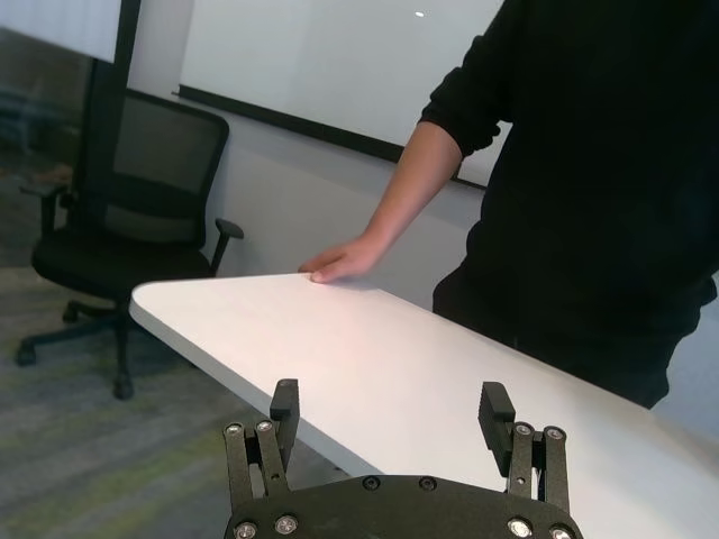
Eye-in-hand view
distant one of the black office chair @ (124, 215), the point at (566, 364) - the black office chair @ (124, 215)
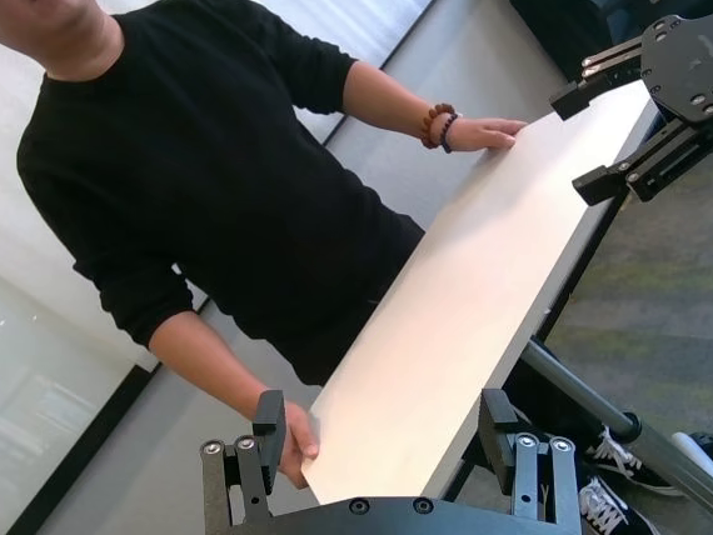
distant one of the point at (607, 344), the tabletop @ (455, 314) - the point at (607, 344)
